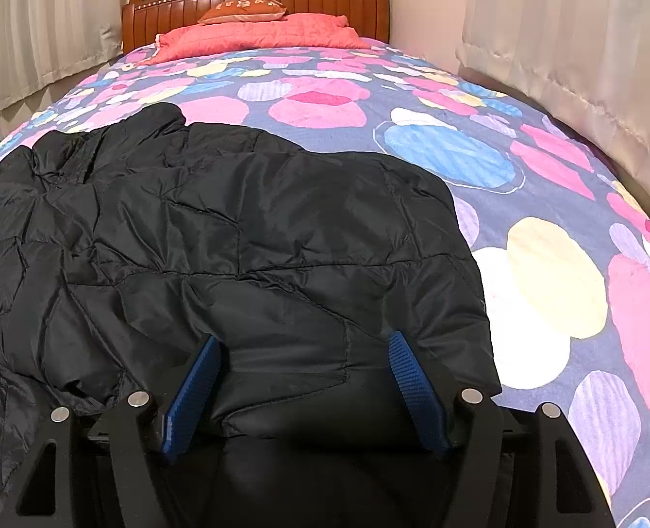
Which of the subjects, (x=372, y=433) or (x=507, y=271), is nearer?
(x=372, y=433)

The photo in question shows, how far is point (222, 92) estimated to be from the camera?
390mm

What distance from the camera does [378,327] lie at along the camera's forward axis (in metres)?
0.121

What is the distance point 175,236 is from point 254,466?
11.5 cm

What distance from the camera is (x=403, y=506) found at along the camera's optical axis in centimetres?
7.4

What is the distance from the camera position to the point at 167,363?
10.0 centimetres

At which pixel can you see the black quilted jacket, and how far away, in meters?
(215, 239), 0.140 meters

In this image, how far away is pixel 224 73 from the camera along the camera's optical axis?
0.515 metres

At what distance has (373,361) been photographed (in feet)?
0.365

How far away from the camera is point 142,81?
557 mm

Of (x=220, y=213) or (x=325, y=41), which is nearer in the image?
(x=220, y=213)

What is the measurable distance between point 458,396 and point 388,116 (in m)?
0.346

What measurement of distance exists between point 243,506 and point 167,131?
0.267 metres

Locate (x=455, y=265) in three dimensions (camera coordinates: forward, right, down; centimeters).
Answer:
(13.6, 6.4, 0.1)

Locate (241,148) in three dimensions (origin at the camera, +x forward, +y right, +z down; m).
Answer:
(0.197, -0.060, -0.084)

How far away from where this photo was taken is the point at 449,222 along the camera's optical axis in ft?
0.507

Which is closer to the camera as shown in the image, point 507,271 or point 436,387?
point 436,387

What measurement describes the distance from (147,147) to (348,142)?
184 millimetres

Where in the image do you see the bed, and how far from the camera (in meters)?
(545, 239), 0.188 meters
